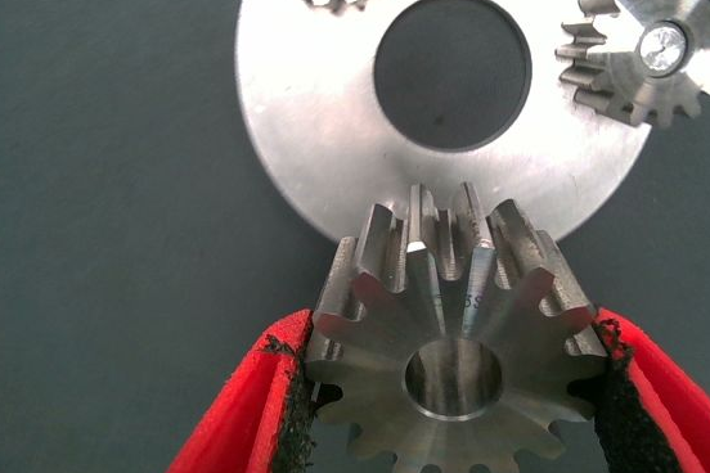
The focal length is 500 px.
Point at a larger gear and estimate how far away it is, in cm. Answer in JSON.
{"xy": [503, 305], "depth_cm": 7.5}
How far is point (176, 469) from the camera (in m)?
0.060
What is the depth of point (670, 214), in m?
0.173
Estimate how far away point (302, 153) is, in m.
0.160
